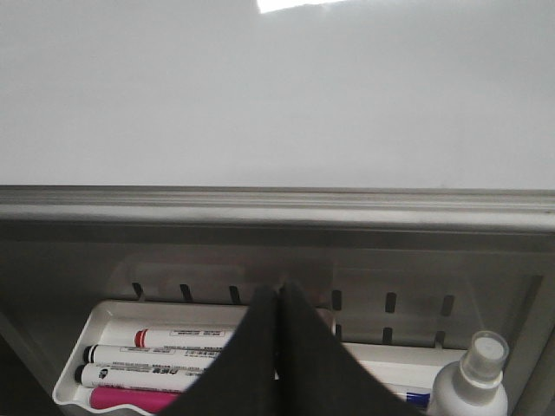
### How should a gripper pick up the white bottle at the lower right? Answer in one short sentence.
Grip it gently around its sides and keep it upright, in case it holds liquid.

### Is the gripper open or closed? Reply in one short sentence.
It looks closed, though the dark shape at the bottom centre is too shadowy to be certain.

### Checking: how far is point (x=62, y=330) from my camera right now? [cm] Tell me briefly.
The scene depth at point (x=62, y=330) is 38.1 cm.

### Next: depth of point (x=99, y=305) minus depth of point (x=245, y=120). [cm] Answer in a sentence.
In this image, point (x=99, y=305) is behind point (x=245, y=120) by roughly 12.2 cm.

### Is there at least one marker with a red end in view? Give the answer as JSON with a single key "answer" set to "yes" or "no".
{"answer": "yes"}

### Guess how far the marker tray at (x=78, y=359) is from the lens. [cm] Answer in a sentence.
By my estimate, the marker tray at (x=78, y=359) is 32.0 cm from the camera.

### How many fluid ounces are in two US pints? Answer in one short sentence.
Two US pints are 32 US fluid ounces.

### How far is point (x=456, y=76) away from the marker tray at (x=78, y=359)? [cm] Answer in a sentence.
Point (x=456, y=76) and the marker tray at (x=78, y=359) sit about 31.7 cm from each other.

